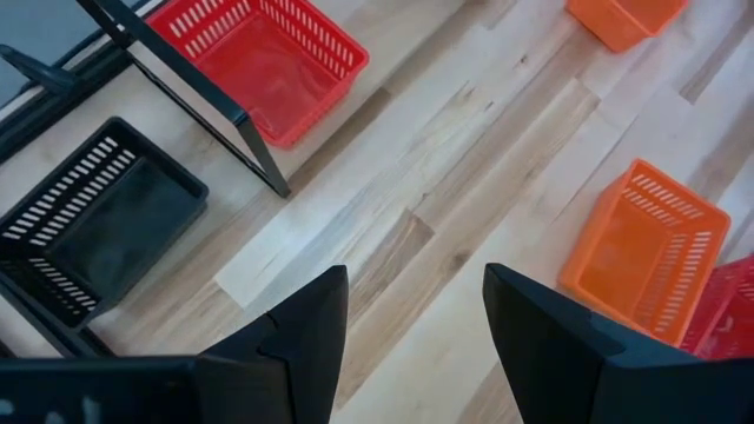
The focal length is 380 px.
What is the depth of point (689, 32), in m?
0.490
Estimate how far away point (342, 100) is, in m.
0.372
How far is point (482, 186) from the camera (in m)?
0.418
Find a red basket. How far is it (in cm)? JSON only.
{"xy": [265, 46], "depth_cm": 37.3}
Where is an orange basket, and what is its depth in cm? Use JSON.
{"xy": [637, 269], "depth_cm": 41.6}
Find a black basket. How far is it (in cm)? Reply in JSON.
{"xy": [98, 222], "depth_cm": 36.7}
